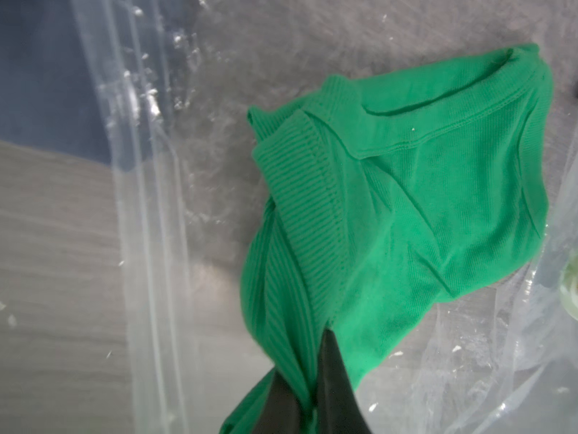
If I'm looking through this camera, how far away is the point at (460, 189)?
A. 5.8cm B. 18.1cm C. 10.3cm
B. 18.1cm
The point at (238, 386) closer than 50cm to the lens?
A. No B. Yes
B. Yes
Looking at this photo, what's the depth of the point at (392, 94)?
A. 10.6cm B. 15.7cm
B. 15.7cm
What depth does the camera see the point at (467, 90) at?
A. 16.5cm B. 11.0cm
A. 16.5cm
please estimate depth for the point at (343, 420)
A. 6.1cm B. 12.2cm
A. 6.1cm
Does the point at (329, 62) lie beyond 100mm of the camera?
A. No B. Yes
B. Yes
